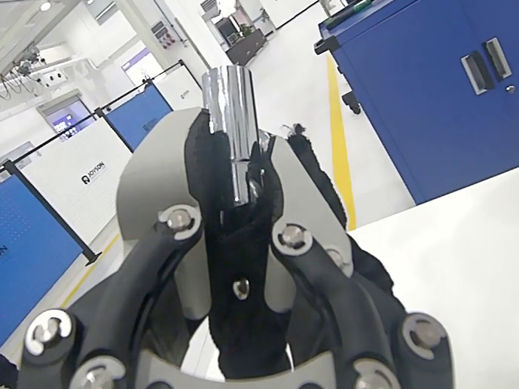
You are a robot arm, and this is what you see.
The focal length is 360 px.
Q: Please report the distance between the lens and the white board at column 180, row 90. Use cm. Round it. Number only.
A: 612
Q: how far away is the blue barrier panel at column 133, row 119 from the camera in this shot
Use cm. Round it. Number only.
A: 478
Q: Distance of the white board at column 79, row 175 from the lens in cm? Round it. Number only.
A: 369
